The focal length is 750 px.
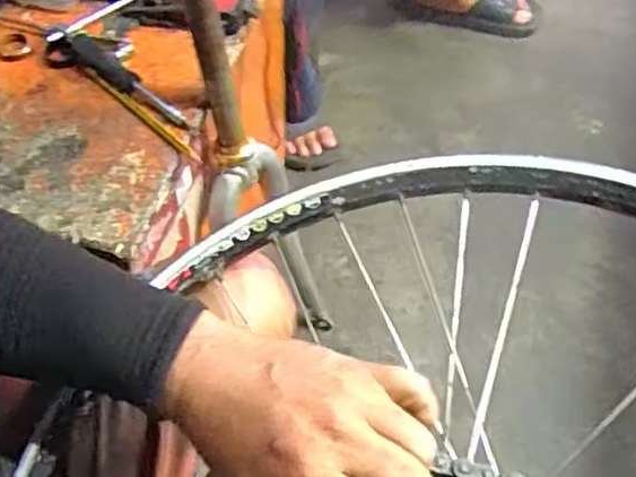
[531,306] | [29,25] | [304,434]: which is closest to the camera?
[304,434]

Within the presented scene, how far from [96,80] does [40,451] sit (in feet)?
1.329

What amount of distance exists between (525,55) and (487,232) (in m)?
0.622

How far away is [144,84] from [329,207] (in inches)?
11.70

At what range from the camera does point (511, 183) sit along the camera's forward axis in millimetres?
513

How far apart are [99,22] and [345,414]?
58.6 cm

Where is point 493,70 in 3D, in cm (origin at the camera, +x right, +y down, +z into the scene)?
(34.2, -32.8, 149.1)

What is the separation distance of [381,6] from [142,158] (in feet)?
3.057

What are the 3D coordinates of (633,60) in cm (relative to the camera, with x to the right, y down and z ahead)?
(60.3, -34.1, 147.3)

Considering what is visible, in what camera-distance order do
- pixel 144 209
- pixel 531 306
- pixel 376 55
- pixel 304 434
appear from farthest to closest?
pixel 376 55 → pixel 531 306 → pixel 144 209 → pixel 304 434

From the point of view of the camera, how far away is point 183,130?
2.340 feet

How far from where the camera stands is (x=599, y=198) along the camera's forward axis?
506 mm

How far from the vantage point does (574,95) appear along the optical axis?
1491 mm

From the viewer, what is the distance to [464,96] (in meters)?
1.497

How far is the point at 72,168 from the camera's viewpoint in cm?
68.2

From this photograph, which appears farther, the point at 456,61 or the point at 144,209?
the point at 456,61

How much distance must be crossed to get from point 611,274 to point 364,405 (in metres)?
0.871

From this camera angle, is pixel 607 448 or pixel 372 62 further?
pixel 372 62

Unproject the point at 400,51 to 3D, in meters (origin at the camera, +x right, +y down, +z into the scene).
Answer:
(0.159, -0.361, 1.464)

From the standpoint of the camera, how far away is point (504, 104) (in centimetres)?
150.1

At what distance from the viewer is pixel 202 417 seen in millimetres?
384

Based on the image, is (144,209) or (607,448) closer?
(144,209)

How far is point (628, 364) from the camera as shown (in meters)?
1.113
